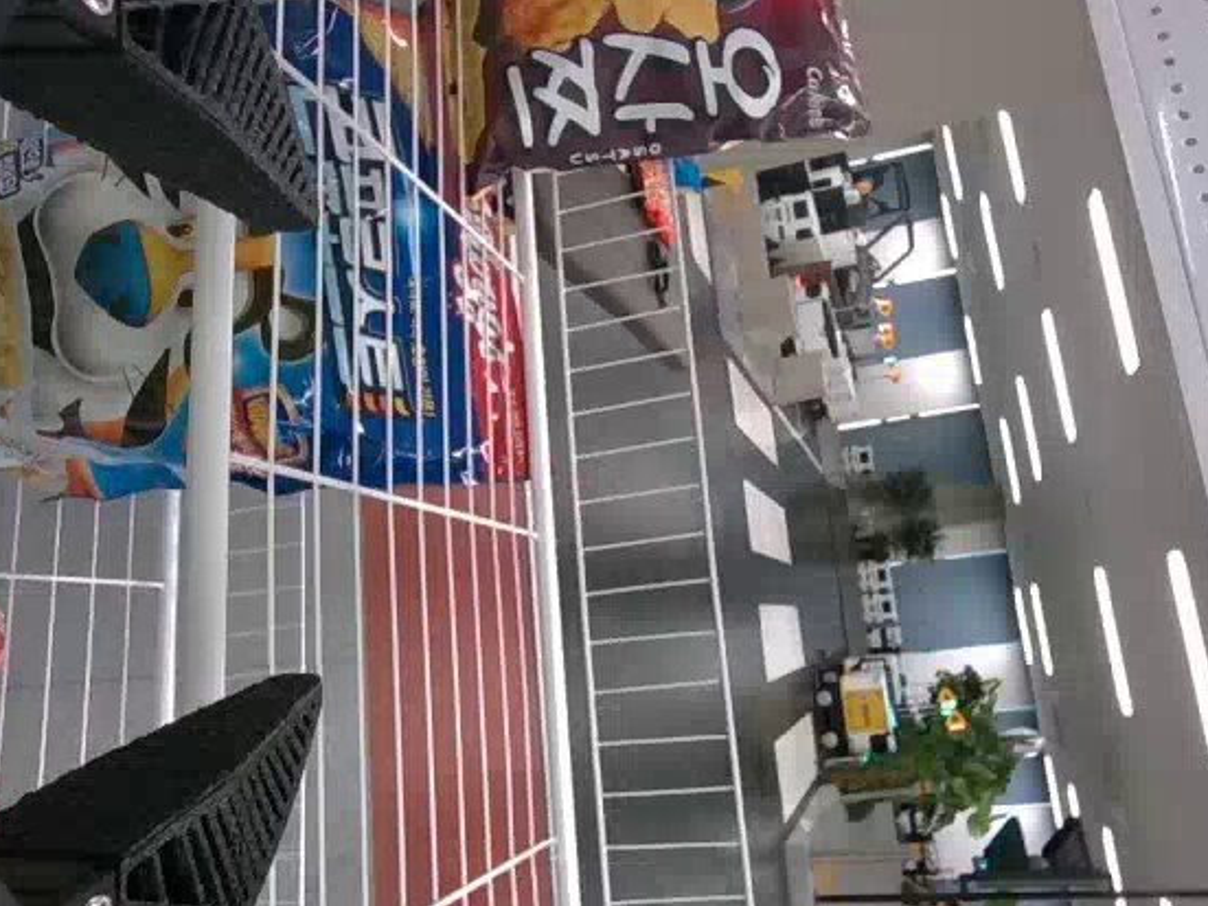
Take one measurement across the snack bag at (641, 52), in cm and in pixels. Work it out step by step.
Physical span: about 22.5 cm
Edges: (455, 76), (845, 26)
Apparent span = sqrt((845 - 455)^2 + (76 - 26)^2) = 393 px
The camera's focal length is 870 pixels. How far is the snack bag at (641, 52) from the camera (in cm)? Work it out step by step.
Depth = focal length * physical span / apparent span = 870 * 22.5 / 393 = 49.8 cm
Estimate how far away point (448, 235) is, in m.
0.484
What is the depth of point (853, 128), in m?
0.500
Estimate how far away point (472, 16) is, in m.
0.480
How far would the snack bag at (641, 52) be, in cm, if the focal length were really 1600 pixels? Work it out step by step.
Depth = focal length * physical span / apparent span = 1600 * 22.5 / 393 = 91.6 cm
